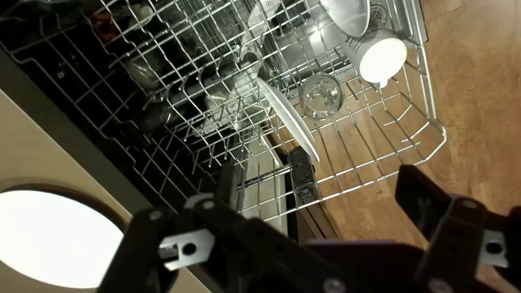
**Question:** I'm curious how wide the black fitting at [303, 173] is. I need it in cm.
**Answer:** about 5.2cm

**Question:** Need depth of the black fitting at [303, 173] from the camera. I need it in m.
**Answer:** about 0.647m

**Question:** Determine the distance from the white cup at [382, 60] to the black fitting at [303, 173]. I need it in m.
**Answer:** about 0.275m

